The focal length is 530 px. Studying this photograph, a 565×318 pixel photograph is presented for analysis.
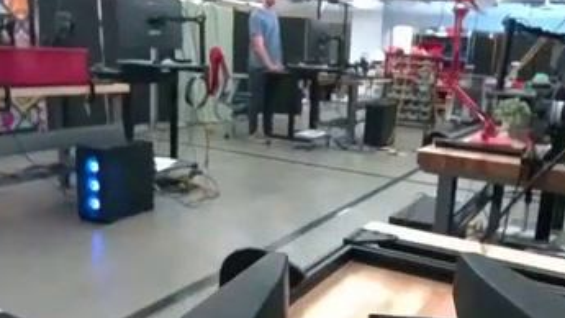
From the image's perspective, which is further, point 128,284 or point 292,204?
point 292,204

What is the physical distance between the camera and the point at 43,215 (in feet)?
11.521

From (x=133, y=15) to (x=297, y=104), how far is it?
7.021ft

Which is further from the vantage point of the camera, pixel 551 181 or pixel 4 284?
pixel 4 284

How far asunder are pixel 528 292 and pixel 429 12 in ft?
18.482

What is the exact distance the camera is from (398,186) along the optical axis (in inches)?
163.37

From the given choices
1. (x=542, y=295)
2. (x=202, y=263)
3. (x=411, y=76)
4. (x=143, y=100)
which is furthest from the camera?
(x=411, y=76)

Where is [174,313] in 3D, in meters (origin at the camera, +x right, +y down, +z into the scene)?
(-0.451, 0.655, 2.254)

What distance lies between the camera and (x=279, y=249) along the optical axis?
2.951 metres

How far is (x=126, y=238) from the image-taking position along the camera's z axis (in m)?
3.137

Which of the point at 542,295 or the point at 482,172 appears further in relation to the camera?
the point at 482,172

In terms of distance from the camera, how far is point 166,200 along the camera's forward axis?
389.7cm

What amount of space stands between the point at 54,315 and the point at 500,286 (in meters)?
2.443

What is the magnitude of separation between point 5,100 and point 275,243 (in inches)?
68.09

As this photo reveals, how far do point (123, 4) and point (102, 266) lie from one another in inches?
85.31

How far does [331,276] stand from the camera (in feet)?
2.121

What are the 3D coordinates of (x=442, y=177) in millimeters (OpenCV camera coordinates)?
(501, 59, 1616)

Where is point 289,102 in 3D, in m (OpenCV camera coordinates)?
(0.085, -0.605, 5.808)

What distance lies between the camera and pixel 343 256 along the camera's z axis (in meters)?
0.682

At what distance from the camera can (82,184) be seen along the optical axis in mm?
3396

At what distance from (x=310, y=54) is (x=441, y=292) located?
5150 mm

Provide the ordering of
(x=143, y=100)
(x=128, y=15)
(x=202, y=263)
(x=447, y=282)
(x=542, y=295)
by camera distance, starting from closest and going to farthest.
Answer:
(x=542, y=295) → (x=447, y=282) → (x=202, y=263) → (x=128, y=15) → (x=143, y=100)

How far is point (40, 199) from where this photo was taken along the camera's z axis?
3871 millimetres
